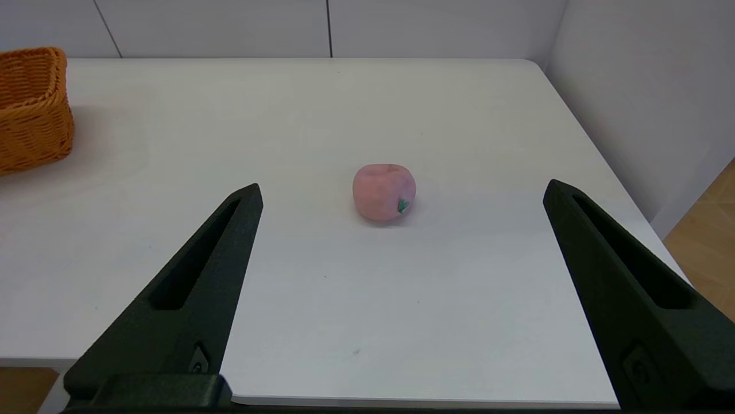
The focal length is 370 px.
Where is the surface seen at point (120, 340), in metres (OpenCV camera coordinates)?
(-0.046, 0.024, 0.068)

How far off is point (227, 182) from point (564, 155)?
417 millimetres

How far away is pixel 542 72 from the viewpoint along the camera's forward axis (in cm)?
62.4

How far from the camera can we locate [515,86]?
0.59 meters

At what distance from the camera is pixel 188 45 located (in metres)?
0.68

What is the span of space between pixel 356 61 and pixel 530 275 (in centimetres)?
49.6

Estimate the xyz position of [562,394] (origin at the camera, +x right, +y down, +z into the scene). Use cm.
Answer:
(14.1, 13.6, 26.8)

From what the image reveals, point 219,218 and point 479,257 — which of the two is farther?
point 479,257

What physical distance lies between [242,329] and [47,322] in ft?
0.56

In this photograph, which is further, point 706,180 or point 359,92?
point 359,92

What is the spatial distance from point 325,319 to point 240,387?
8.1 cm

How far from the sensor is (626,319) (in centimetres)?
8.0

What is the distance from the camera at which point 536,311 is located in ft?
1.03

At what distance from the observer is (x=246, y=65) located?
67.5cm

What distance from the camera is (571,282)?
333 millimetres

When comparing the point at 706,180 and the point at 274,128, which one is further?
the point at 274,128

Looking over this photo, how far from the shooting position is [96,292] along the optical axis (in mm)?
338

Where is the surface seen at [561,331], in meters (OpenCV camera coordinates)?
(0.158, 0.101, 0.302)

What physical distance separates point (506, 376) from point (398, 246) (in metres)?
0.15

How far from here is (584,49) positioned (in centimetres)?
55.5

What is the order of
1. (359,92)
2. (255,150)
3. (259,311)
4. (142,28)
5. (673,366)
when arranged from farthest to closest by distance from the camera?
(142,28) → (359,92) → (255,150) → (259,311) → (673,366)

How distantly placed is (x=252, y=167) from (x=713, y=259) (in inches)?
44.13

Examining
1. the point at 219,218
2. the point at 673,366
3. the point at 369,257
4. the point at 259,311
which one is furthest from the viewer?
the point at 369,257
